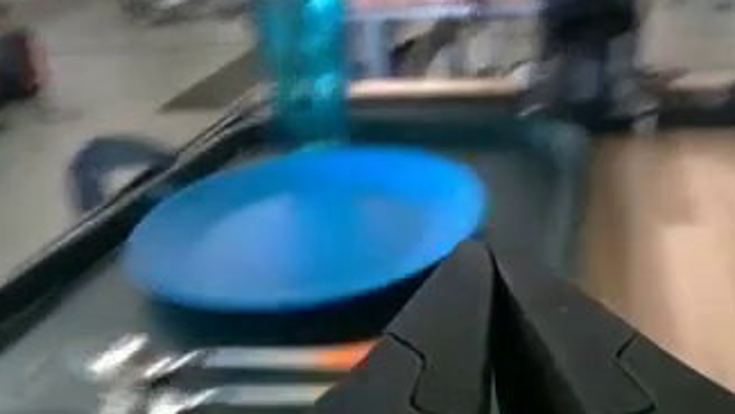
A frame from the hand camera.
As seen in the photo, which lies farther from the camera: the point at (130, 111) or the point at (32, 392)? The point at (130, 111).
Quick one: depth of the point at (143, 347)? Around 424 mm.
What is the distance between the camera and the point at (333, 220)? Around 564 mm.
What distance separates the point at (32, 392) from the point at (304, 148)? Around 347 mm.
